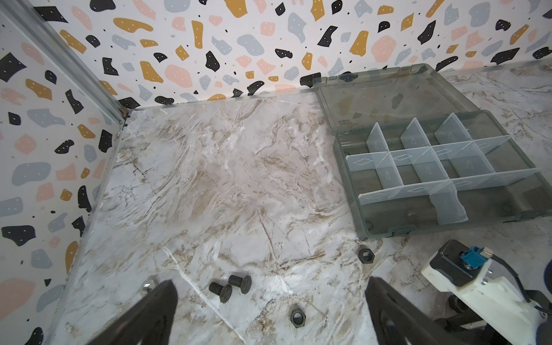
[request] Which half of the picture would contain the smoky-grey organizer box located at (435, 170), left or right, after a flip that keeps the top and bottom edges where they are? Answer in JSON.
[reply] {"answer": "left"}
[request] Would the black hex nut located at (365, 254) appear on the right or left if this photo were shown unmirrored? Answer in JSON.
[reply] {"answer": "right"}
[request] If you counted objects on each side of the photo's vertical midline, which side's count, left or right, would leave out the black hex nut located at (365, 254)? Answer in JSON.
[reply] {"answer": "left"}
